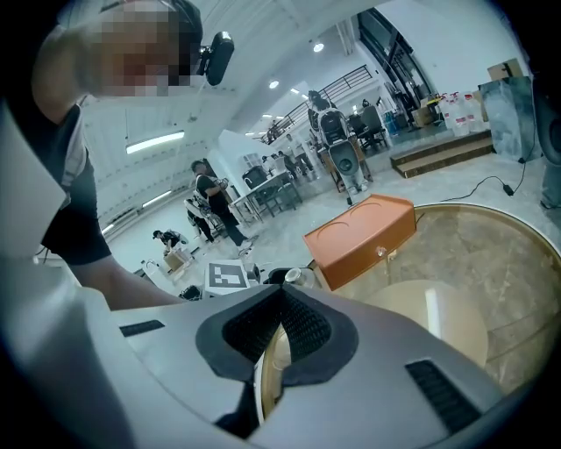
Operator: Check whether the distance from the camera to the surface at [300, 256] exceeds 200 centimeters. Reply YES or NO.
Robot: NO.
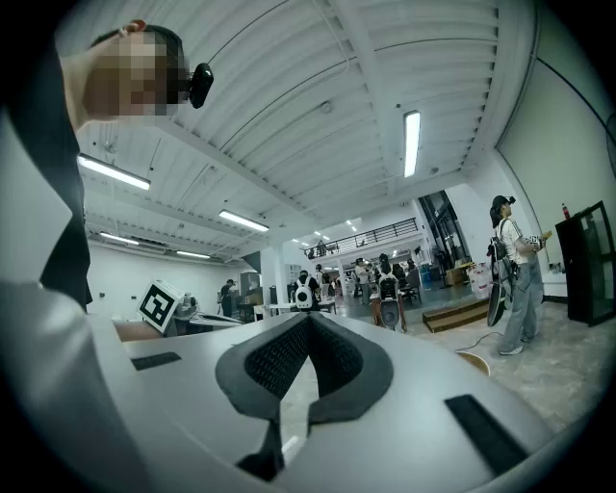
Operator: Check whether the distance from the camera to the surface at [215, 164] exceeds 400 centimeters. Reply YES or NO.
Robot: NO.
